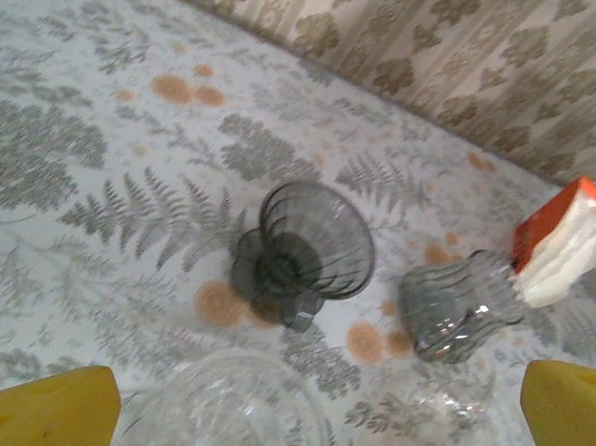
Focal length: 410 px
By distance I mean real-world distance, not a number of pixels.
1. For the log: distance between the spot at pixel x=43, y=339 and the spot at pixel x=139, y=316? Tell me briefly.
Approximately 6 cm.
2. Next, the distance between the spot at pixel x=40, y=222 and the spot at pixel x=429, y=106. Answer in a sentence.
I'd say 60 cm.
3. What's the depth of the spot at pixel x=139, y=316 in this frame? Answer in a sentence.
I'd say 31 cm.
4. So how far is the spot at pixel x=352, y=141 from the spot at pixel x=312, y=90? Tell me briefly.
About 9 cm apart.
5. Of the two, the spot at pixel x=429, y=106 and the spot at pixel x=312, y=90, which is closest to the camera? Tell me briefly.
The spot at pixel x=312, y=90.
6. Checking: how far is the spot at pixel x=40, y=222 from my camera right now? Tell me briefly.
Around 31 cm.
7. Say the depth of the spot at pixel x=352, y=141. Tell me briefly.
54 cm.
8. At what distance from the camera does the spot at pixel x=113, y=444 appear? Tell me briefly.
Maybe 26 cm.
